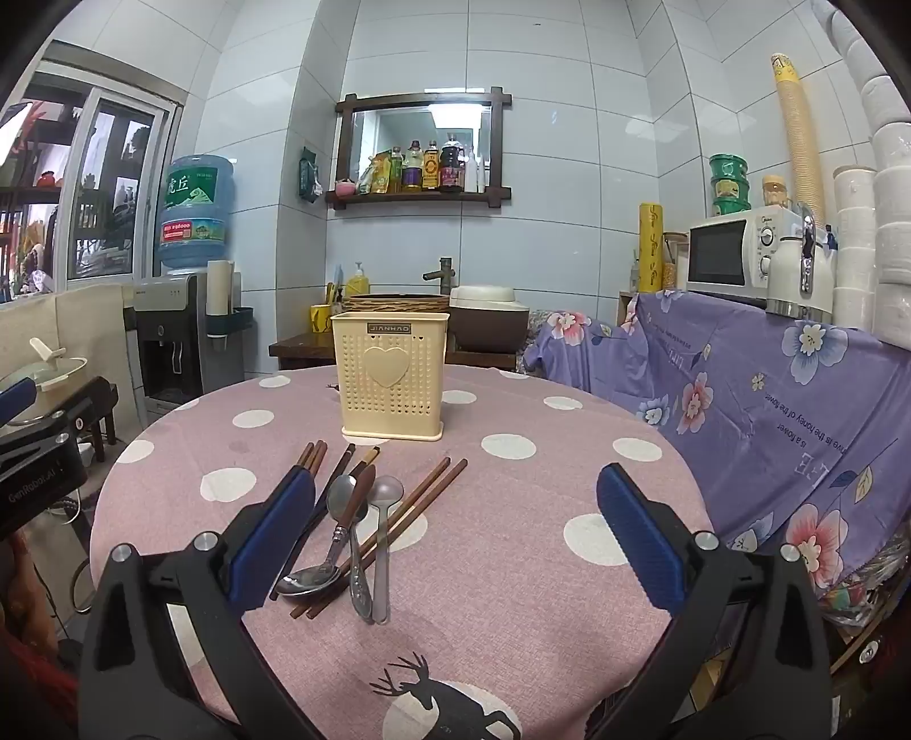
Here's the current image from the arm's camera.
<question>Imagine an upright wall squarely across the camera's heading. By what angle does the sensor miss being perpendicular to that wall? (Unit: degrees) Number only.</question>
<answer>76</answer>
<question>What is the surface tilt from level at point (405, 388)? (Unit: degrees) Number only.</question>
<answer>87</answer>
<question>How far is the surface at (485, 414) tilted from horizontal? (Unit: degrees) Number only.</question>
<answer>0</answer>
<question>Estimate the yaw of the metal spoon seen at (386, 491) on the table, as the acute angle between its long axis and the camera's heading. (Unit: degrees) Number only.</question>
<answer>3</answer>
